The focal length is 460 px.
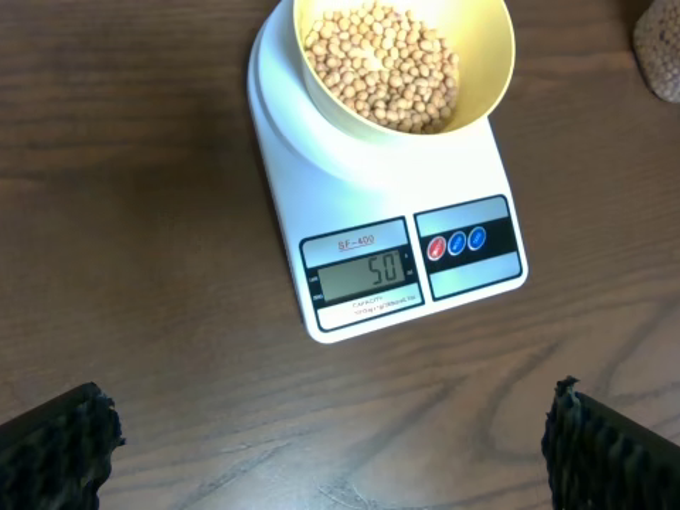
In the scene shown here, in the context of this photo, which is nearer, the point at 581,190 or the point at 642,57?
the point at 581,190

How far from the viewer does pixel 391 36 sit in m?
0.27

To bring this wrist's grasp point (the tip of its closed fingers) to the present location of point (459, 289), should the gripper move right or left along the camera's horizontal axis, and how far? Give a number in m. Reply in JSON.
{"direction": "right", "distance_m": 0.076}

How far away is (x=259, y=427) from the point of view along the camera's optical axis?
0.853ft

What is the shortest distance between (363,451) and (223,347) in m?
0.10

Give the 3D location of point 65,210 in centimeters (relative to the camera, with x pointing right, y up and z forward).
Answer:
(-15.4, 2.5, 25.5)

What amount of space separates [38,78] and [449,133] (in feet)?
0.78

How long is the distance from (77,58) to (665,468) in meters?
0.33

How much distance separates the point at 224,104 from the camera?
0.29 m

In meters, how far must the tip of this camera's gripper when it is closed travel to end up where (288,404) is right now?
0.18

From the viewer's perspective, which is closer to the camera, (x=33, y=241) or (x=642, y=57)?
(x=33, y=241)

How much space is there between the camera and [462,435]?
0.943 ft

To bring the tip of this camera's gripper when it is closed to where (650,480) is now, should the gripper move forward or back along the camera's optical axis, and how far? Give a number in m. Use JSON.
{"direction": "back", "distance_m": 0.026}

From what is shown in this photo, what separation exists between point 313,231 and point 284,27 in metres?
0.12

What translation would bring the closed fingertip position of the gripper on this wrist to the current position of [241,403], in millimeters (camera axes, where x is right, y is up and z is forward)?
(-54, -50, 165)

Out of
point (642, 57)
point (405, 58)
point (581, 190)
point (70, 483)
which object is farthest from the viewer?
point (642, 57)

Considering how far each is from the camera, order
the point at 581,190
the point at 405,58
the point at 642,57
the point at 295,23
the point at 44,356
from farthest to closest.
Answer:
the point at 642,57
the point at 581,190
the point at 405,58
the point at 44,356
the point at 295,23

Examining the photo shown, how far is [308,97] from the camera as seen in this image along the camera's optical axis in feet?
0.84

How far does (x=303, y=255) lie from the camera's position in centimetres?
26.2

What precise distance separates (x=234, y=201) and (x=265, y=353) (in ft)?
0.30

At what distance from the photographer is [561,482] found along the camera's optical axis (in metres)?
0.10

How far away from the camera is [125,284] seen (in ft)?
0.84

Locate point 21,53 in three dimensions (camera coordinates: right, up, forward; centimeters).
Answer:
(-18.6, 11.8, 26.4)

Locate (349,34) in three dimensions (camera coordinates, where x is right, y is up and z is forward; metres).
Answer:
(0.005, 0.127, 0.264)

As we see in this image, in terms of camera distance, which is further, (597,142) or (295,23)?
(597,142)

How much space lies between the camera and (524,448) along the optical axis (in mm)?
296
